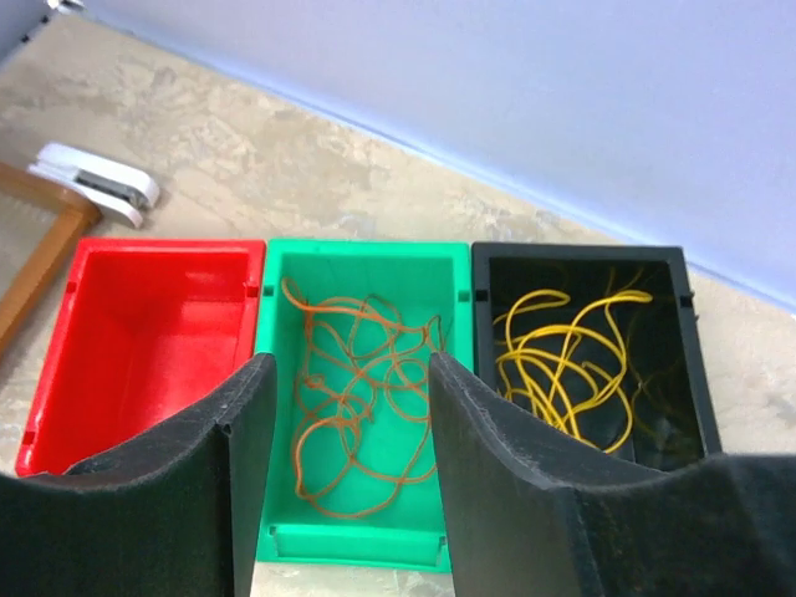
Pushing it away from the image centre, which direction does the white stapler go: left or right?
left
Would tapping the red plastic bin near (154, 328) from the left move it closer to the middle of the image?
yes
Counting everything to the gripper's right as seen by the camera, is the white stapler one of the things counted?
no
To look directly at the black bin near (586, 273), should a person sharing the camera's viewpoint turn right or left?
right
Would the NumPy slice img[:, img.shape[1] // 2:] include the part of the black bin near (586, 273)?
yes
